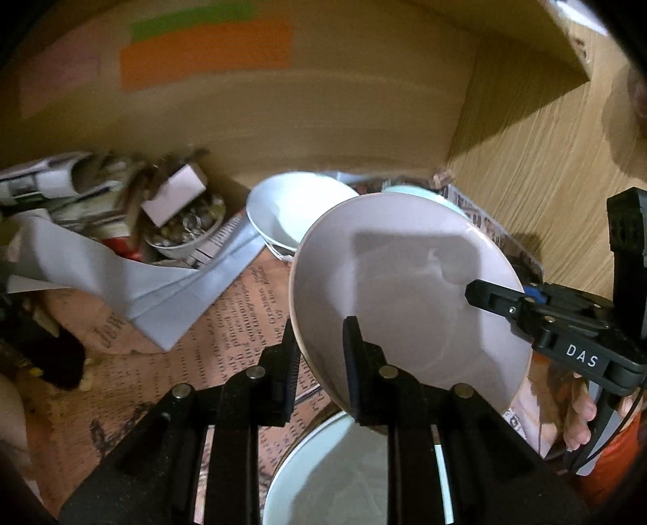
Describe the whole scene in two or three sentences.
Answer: A black gripper reaches toward a pale pinkish-white dish, with more pale dishes behind and below it. Brown printed paper lies underneath, and a folded pale sheet and a cluttered pile sit to the left. A hand holds another black device on the right, and coloured paper notes are stuck to the wood at the top.
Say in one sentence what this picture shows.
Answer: Black gripper jaws are around the edge of a pale round dish, with other dishes and printed paper nearby on a wooden surface.
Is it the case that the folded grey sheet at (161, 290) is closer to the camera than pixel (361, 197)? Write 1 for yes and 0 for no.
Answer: 0
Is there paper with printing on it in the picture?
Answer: Yes, there is.
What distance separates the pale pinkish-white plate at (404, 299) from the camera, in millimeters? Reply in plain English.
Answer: Approximately 174 millimeters.
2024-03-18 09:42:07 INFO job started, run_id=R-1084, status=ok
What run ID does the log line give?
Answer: R-1084
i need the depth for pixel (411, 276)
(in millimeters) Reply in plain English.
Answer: Depth: 181 millimeters.
